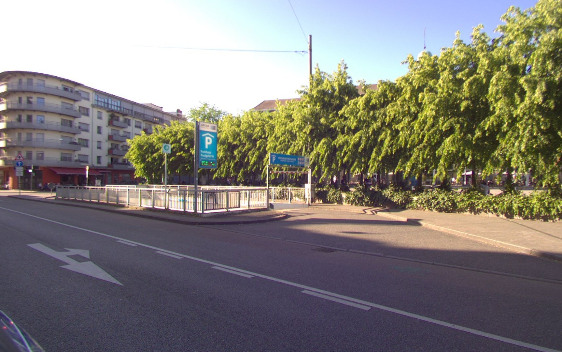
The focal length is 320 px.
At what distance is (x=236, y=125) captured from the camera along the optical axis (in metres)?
29.9

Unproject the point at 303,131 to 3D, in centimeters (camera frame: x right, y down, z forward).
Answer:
(139, -267, 1994)

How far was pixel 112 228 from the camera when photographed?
10923mm

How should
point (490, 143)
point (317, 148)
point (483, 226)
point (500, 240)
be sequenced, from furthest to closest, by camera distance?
point (317, 148) → point (490, 143) → point (483, 226) → point (500, 240)

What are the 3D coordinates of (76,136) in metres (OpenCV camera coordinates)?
(-36.12, -6.78, 57.03)

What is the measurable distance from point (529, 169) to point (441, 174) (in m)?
3.12

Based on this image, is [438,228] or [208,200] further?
[208,200]

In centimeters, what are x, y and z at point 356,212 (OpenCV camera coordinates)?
(374, 178, 1614)

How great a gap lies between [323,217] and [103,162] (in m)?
61.0

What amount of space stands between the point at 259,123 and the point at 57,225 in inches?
699

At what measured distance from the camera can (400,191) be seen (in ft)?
55.9

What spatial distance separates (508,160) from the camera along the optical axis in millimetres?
11850

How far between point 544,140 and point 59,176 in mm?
63309

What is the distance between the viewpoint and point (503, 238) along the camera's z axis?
8.34 m

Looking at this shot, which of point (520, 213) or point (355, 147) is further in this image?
point (355, 147)

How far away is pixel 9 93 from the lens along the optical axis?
50.6 metres

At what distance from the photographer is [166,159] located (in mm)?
33417

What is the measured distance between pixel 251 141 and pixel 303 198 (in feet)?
23.8

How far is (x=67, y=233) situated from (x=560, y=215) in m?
15.8

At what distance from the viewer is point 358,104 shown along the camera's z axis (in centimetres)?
1731

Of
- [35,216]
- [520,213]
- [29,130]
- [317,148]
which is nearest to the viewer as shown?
[520,213]

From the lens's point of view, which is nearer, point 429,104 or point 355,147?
point 429,104

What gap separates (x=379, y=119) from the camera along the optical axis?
1624 cm
